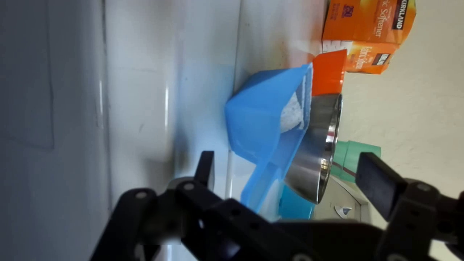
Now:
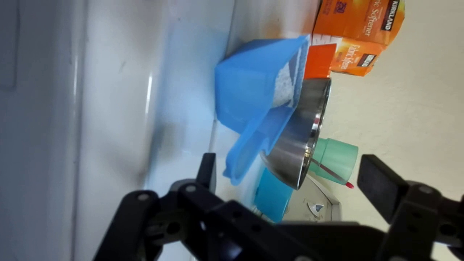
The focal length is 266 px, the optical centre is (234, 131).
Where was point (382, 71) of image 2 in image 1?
[401, 65]
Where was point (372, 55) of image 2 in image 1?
[385, 54]
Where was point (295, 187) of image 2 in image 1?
[315, 202]
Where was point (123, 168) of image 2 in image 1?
hidden
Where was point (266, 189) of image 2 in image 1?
[289, 200]
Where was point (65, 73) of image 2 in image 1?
[93, 134]
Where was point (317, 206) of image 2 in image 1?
[345, 209]
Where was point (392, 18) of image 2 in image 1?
[402, 16]
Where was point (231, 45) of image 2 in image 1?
[237, 79]
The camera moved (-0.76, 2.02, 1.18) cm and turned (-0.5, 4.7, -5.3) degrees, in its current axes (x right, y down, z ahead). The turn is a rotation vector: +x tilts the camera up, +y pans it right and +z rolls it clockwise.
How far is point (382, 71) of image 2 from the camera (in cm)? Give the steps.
Match in image 1: (401, 65)
Lens distortion: small
Without the rotation = (401, 65) rotated by (0.5, -4.7, 5.3) degrees = (377, 80)
Disparity in y = 80 - 71 = 9 px, too small to triangulate
Depth ≈ 71.1 cm
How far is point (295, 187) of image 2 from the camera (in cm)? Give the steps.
Match in image 1: (315, 202)
Lens distortion: small
Without the rotation = (315, 202) rotated by (0.5, -4.7, 5.3) degrees = (285, 204)
Disparity in y = 204 - 187 = 17 px
Pixels from centre = 204 - 131 = 73 px
Depth = (focal length · move down - pixels from centre · move ahead) / disparity = (266 · 2.02 - 73 · 1.18) / 17 = (537.32 - 86.14) / 17 = 451.18 / 17 = 26.5 cm
